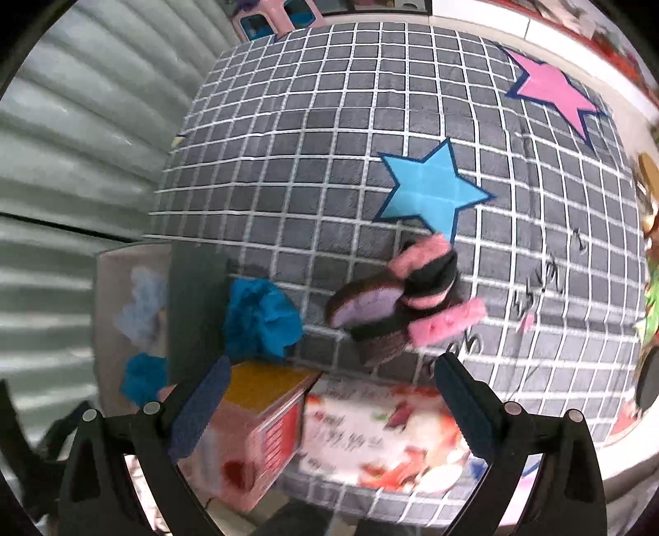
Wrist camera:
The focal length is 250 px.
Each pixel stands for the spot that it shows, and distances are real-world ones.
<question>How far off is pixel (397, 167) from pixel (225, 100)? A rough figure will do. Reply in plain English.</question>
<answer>approx 0.32 metres</answer>
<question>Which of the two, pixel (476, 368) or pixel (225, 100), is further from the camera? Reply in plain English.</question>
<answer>Looks like pixel (225, 100).</answer>
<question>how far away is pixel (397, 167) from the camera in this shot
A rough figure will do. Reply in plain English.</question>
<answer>Close to 0.25 metres.</answer>
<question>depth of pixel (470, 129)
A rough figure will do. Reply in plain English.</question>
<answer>Roughly 0.23 metres.</answer>
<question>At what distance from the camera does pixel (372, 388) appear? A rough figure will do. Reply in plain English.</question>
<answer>Around 0.22 metres.</answer>
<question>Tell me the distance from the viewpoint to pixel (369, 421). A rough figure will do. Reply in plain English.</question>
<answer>Roughly 0.18 metres.</answer>
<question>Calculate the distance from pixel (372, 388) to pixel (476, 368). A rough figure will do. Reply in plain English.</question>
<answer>About 0.11 metres apart.</answer>
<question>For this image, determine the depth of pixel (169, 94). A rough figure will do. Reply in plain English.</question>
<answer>It's about 0.63 metres away.</answer>
